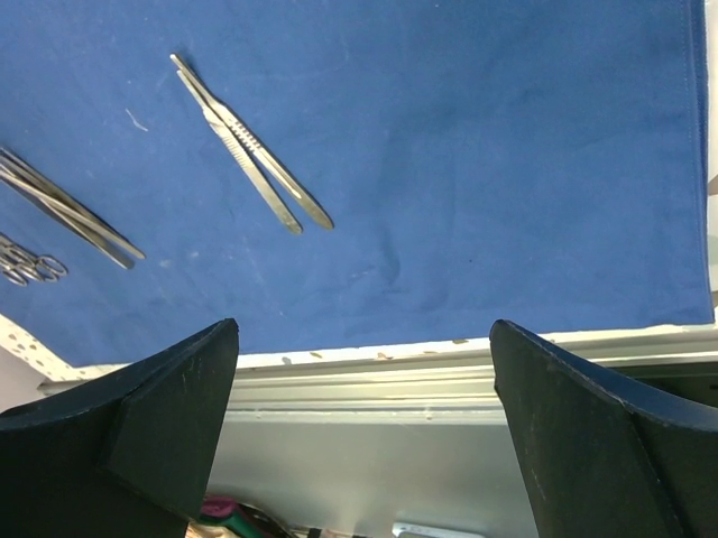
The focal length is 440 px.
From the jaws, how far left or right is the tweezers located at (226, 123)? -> 8.2 cm left
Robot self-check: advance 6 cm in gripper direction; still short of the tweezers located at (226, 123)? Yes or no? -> Yes
